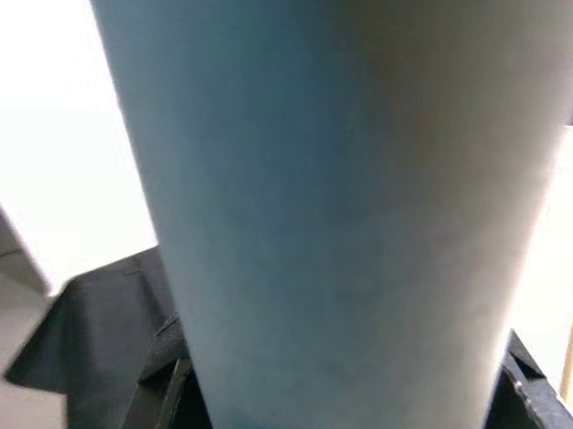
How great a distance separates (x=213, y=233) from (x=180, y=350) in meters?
0.031

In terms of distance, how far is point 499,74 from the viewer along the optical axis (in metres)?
0.039

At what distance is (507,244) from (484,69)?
24 mm

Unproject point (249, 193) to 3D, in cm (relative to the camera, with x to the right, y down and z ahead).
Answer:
(-0.4, -0.2, 4.4)

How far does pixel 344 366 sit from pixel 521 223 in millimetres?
32

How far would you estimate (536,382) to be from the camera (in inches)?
2.50

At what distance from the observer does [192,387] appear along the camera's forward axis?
65mm

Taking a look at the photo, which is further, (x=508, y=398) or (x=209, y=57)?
(x=508, y=398)

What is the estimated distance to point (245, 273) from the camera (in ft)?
0.162

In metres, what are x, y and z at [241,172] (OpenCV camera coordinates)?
(-0.005, -0.005, 0.043)

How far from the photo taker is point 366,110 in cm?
3.9

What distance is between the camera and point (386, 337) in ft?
0.173

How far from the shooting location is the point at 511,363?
0.066 m

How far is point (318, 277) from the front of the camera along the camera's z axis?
1.88 inches

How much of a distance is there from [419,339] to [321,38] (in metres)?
0.043

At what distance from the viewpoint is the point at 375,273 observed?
0.156 feet

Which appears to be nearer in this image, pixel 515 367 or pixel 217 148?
pixel 217 148

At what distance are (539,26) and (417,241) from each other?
0.085 ft

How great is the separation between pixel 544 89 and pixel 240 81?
0.034 metres

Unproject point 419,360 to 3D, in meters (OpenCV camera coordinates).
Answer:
(0.020, 0.022, 0.056)

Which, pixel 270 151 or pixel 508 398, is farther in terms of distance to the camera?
pixel 508 398
